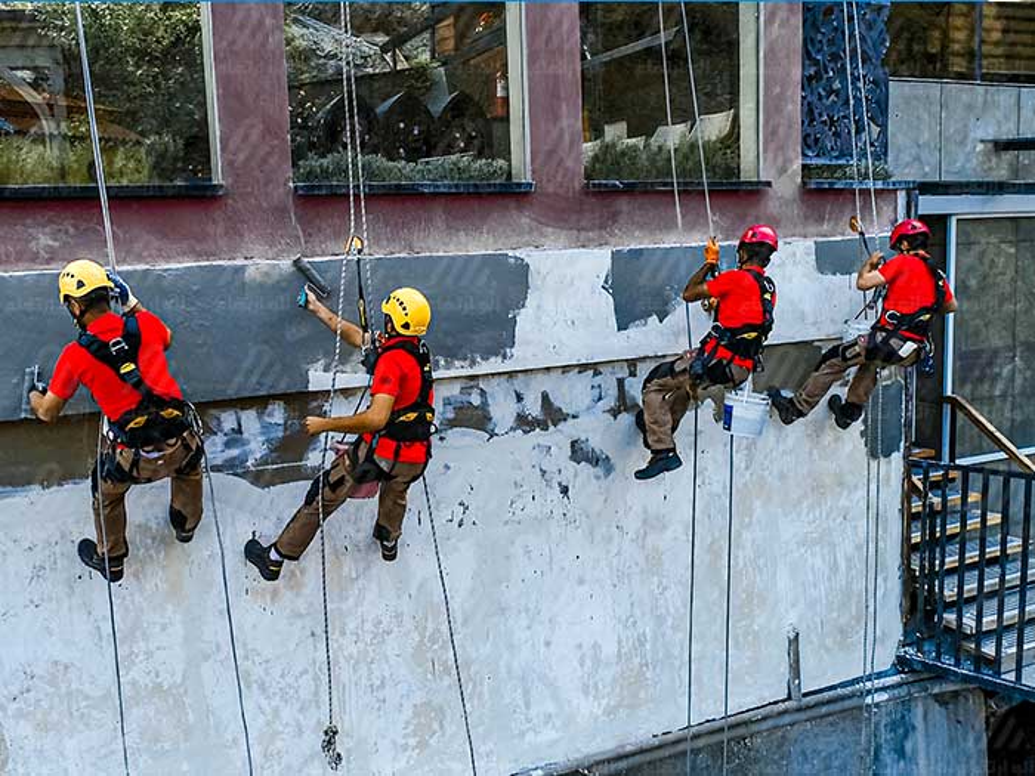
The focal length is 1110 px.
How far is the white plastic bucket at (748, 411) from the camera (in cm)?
721.9
